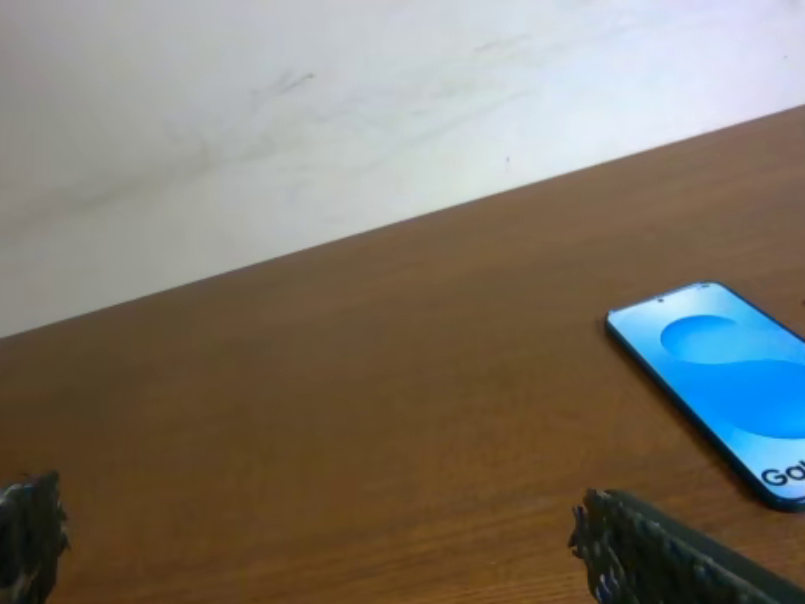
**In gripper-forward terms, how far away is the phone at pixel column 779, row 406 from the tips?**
15 centimeters

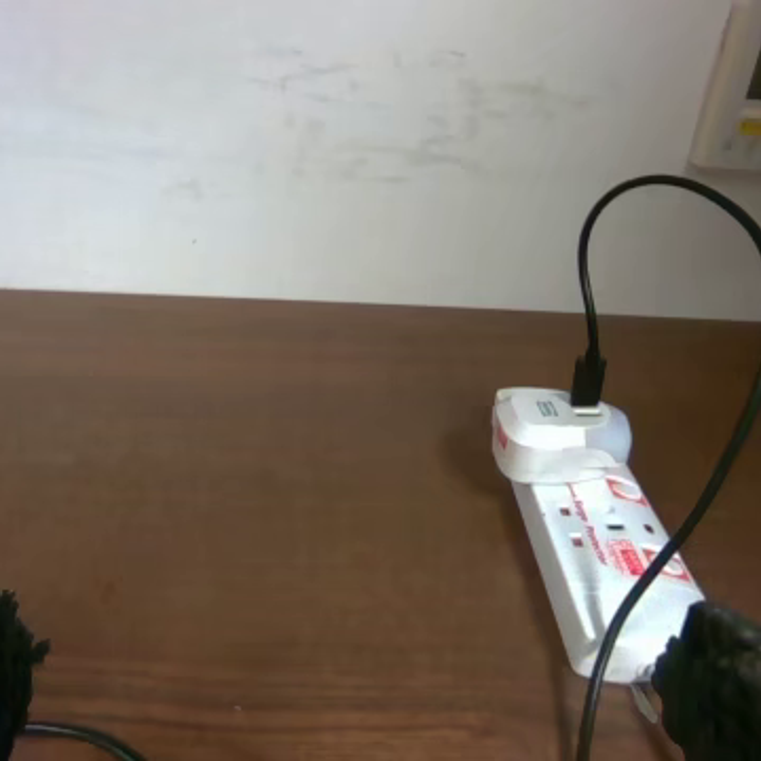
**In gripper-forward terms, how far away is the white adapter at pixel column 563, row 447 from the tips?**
24 centimeters

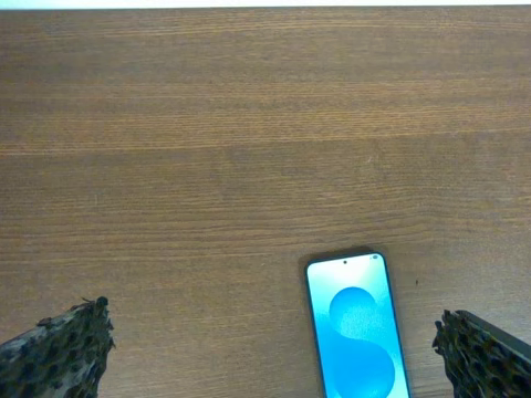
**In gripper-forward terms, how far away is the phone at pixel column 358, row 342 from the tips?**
16 centimeters

